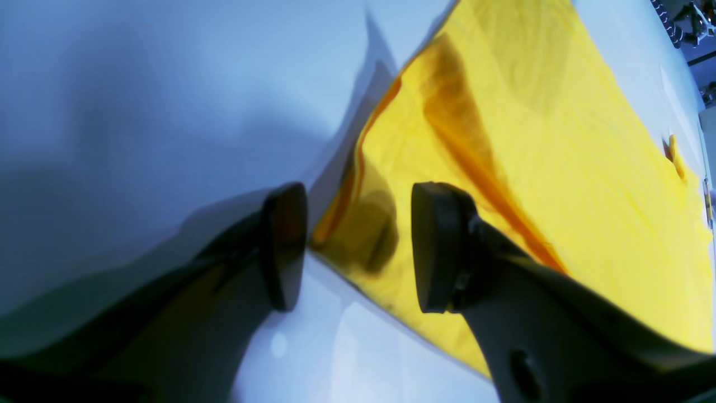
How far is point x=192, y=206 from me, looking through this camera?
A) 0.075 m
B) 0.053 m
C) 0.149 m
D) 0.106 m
D
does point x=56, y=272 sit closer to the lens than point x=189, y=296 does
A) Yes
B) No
B
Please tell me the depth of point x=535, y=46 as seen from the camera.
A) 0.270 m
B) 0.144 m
A
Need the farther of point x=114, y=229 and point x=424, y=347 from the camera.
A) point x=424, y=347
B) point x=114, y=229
A
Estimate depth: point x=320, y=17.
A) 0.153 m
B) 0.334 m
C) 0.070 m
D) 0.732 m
A
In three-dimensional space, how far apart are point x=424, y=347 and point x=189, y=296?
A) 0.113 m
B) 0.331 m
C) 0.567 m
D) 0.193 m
A
